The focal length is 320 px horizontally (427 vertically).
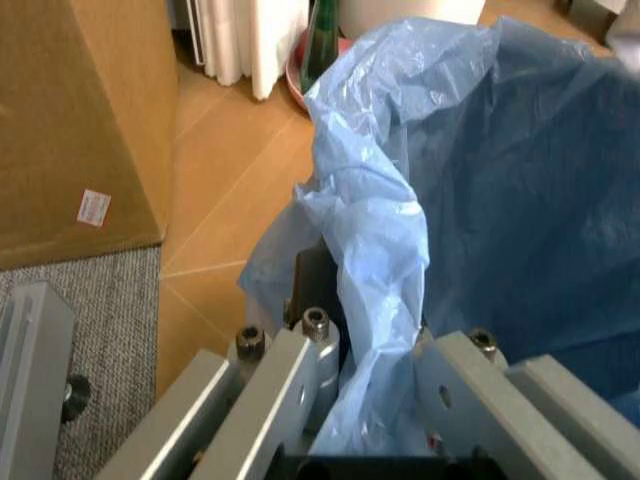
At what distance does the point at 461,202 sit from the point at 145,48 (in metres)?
0.437

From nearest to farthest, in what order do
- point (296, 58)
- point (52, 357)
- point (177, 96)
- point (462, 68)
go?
point (462, 68) → point (52, 357) → point (177, 96) → point (296, 58)

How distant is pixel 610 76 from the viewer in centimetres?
14.4

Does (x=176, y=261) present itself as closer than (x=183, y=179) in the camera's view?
Yes

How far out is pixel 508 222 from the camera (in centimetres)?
18.6

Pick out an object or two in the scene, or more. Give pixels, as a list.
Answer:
- bag [371, 230]

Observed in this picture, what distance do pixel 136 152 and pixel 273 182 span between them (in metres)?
0.223

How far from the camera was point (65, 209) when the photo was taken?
385 millimetres

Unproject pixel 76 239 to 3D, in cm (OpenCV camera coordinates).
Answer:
(-31.6, -0.2, 41.9)

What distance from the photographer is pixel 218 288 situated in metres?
0.454

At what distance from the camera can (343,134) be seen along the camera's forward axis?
3.62 inches

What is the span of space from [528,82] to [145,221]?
17.23 inches

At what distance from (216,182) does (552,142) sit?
1.565ft

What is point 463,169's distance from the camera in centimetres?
17.5

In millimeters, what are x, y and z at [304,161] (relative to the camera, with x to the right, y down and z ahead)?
(-23, -109, 586)

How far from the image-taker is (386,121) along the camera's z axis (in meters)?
0.114

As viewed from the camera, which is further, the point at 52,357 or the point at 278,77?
the point at 278,77

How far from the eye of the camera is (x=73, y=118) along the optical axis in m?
0.321
